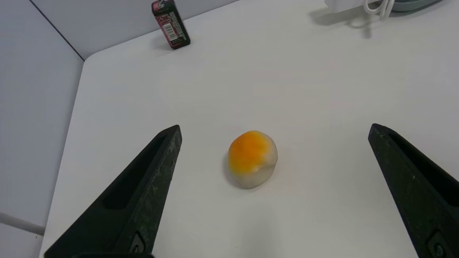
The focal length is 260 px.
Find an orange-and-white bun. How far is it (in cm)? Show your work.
Pixel: (252, 156)
Edges: (229, 170), (276, 147)
Size in pixels = sqrt((276 - 229)^2 + (170 - 147)^2) = 52 px
Actual size: about 5.7 cm
Depth = focal length * actual size / size in pixels = 260 * 5.7 / 52 = 28.5 cm
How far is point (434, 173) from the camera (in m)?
0.087
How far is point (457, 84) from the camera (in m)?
0.314
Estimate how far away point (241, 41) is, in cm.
47.6
